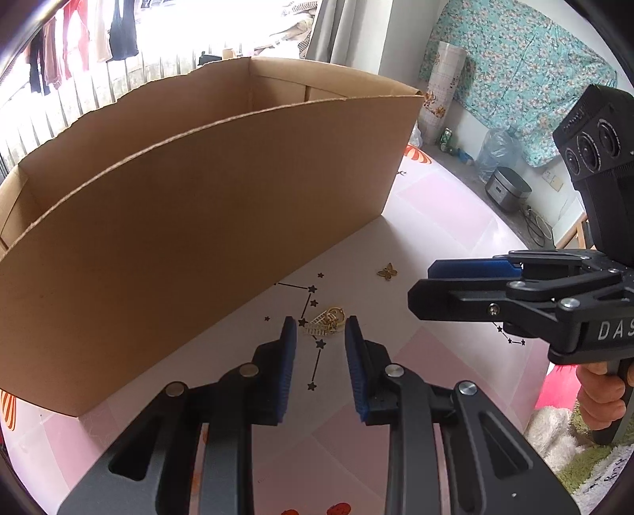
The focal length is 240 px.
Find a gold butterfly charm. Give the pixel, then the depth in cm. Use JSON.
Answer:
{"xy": [387, 272], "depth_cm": 17.0}

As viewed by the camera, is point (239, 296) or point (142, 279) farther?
point (239, 296)

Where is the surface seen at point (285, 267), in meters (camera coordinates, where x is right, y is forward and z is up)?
(-0.020, 0.148, 0.000)

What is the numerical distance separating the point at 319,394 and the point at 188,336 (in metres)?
0.080

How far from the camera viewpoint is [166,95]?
16.9cm

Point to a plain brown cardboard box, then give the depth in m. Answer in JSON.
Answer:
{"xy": [205, 222], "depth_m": 0.079}

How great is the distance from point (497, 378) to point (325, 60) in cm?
163.4

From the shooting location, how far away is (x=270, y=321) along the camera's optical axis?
14.1 cm

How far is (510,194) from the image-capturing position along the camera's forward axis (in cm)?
100.4

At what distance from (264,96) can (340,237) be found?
19.4 centimetres

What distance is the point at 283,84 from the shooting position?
193 millimetres

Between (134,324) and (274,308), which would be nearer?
(134,324)

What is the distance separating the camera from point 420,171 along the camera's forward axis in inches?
10.54

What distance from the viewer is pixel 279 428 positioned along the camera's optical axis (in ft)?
0.345

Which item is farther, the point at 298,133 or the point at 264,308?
the point at 264,308

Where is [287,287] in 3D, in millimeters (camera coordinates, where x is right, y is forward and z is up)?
(-19, 155, -13)

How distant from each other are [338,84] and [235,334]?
0.196 m

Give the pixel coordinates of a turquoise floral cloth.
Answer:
(527, 68)

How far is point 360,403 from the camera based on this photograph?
7.0 centimetres

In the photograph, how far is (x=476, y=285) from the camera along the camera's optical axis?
0.084m
